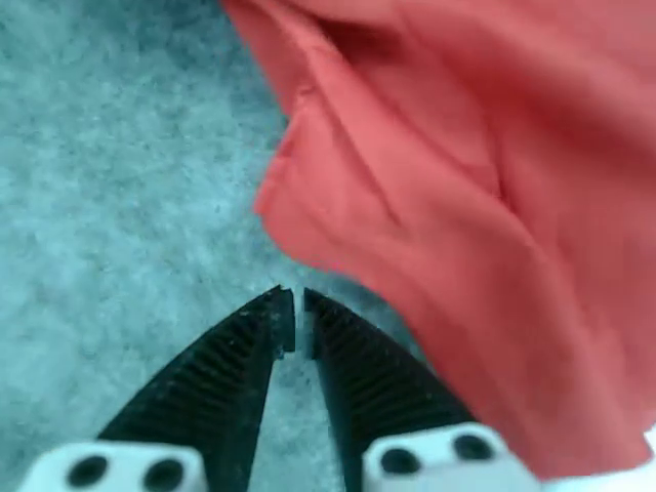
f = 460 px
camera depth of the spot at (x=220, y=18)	4.4 inches
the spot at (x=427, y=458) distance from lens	3.0 inches
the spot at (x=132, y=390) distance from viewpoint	5.9 inches
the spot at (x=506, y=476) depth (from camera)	2.9 inches
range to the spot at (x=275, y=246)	5.3 inches
